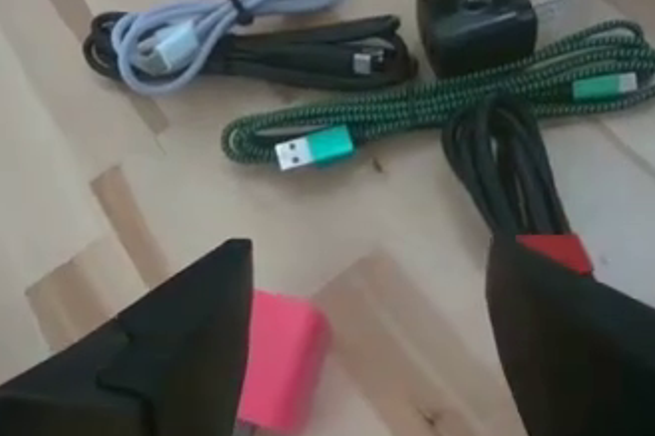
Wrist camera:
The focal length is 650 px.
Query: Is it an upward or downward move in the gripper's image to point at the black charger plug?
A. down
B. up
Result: B.
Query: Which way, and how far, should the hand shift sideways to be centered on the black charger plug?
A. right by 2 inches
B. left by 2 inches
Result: A.
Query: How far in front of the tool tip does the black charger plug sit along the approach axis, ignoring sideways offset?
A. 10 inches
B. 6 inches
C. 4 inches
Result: B.
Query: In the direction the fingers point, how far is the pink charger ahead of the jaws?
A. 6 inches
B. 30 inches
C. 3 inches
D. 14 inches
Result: C.
